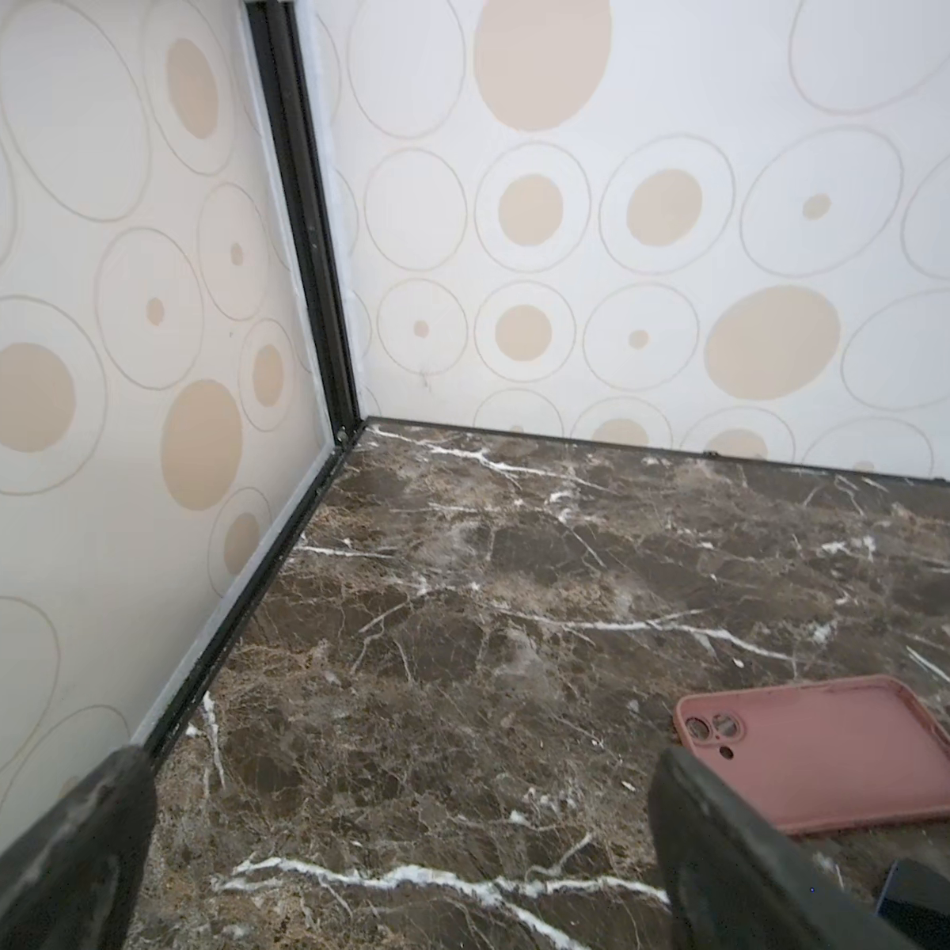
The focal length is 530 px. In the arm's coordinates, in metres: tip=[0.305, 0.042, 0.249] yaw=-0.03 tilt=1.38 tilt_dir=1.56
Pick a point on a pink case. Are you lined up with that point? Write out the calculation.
Pink case: at (831, 749)
Where the gripper would land, going straight down: below the picture
Gap right in the picture ≈ 0.243 m
Gap up in the picture ≈ 0.113 m
Picture right, in the arm's axes = (cos(yaw), sin(yaw)) = (cos(-0.03), sin(-0.03)) = (1.000, -0.030)
Picture up, in the arm's axes = (-sin(yaw), cos(yaw)) = (0.030, 1.000)
Move = gap right * picture right + gap up * picture up = 0.243 * (1.000, -0.030) + 0.113 * (0.030, 1.000) = (0.246, 0.106) m
Target = tip + move = (0.305, 0.042) + (0.246, 0.106) = (0.551, 0.148) m
Length of the move = sqrt(0.246^2 + 0.106^2) = 0.268 m
Lined up (within 0.02 m)? 0.268 >= 0.02, so no
